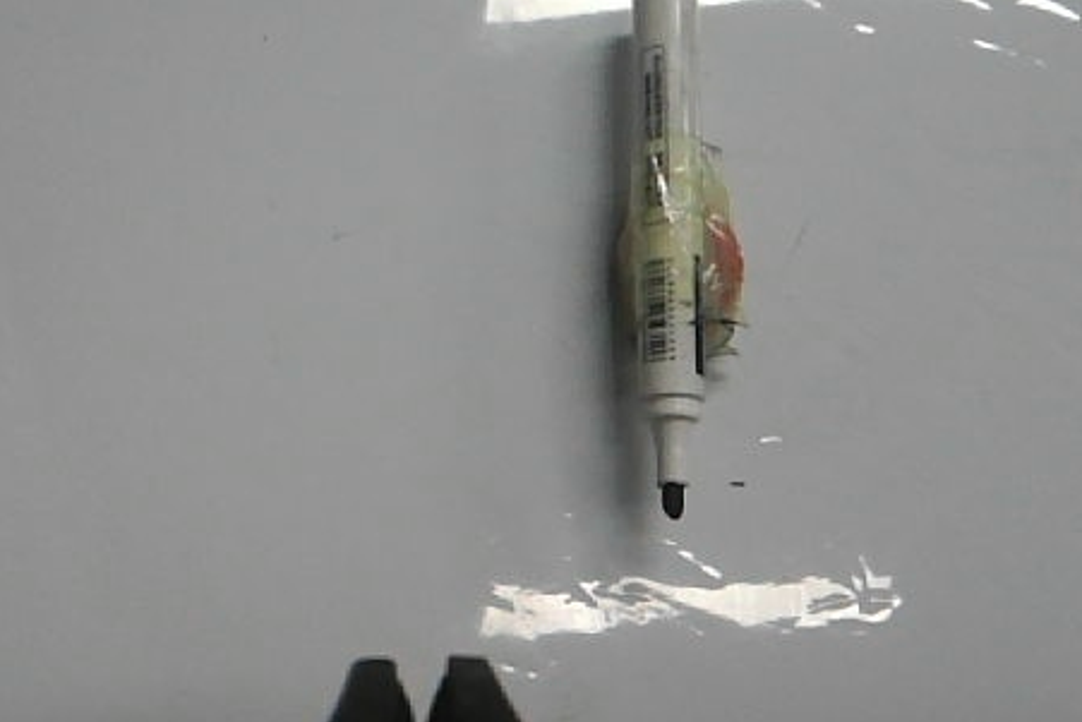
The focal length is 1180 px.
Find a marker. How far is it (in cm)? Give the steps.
Position in the image: (665, 221)
Edges: (627, 229), (704, 229)
Size in pixels = 704 - 627 = 77 px
Physical size: about 1.7 cm
Depth = focal length * physical size / size in pixels = 1180 * 1.7 / 77 = 26.1 cm
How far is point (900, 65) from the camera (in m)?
0.298
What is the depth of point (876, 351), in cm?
28.2
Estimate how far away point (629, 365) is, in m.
0.281
